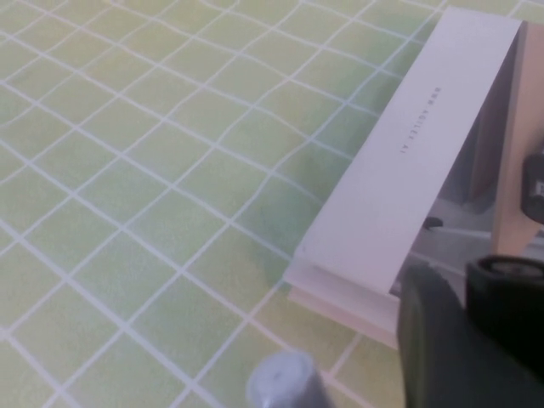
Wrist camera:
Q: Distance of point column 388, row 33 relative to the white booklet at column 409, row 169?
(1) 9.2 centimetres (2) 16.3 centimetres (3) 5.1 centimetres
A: (2) 16.3 centimetres
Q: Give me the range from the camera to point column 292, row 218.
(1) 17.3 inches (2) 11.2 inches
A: (2) 11.2 inches
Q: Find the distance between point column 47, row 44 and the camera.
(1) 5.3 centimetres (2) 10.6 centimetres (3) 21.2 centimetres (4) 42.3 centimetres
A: (4) 42.3 centimetres
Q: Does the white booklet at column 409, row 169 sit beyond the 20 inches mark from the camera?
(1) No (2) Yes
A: (1) No
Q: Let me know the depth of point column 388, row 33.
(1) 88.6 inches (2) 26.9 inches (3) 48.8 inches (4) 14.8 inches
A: (4) 14.8 inches
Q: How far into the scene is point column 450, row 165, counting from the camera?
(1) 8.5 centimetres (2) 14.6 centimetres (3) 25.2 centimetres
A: (3) 25.2 centimetres
